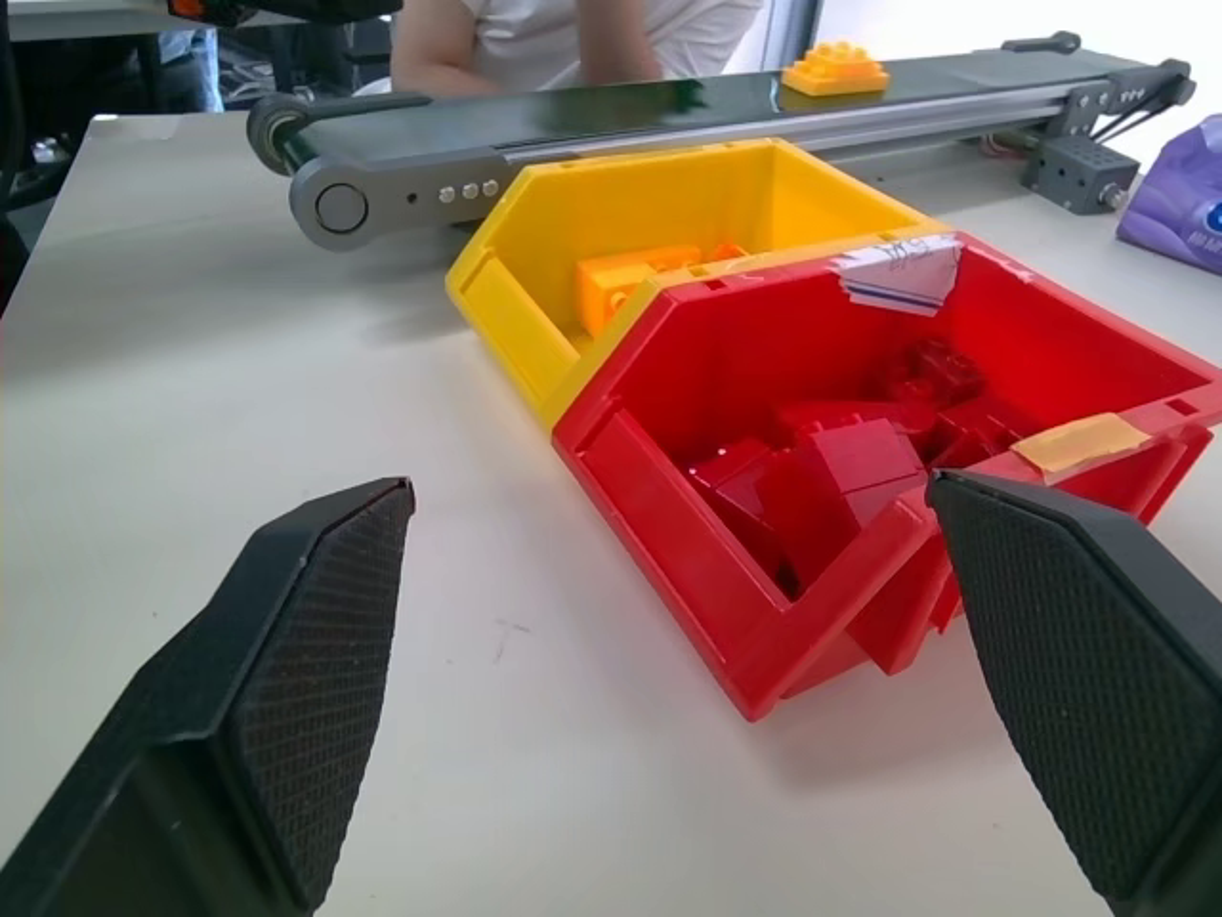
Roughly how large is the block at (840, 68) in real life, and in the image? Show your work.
Actual span ≈ 6.5 cm
Edges: (785, 68), (884, 68)
Span in pixels = 884 - 785 = 99 px
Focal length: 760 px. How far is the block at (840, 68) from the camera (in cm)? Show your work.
Depth = focal length × actual span / span in pixels = 760 × 6.5 / 99 = 49.9 cm
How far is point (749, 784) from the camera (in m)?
0.192
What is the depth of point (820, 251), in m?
0.271
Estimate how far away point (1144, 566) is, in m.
0.069
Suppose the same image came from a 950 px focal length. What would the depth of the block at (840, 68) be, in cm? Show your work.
Depth = focal length × actual span / span in pixels = 950 × 6.5 / 99 = 62.4 cm
